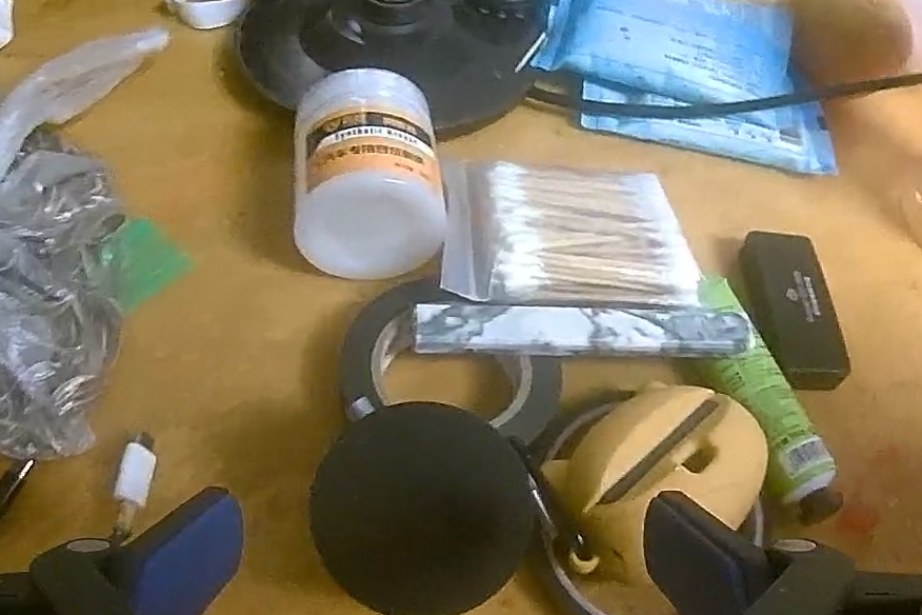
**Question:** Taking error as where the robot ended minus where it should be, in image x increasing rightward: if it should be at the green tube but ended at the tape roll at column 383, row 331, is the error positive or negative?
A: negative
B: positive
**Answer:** A

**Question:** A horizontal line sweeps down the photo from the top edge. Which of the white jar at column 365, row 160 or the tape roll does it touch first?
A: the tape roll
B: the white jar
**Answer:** B

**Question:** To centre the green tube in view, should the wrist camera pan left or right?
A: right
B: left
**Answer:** A

